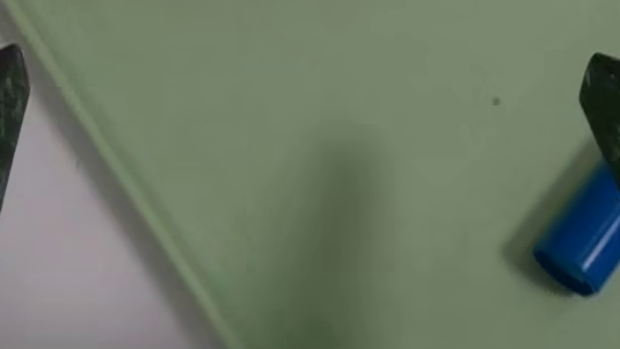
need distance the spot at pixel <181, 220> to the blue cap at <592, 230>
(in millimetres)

94 mm.

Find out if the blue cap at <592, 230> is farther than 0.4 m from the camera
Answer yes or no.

No.

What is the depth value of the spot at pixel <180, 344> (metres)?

0.178 m.

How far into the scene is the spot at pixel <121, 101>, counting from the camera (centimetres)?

18.5 cm.

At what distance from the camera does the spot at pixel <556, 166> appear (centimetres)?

19.0 cm.

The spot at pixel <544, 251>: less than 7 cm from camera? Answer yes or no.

No.

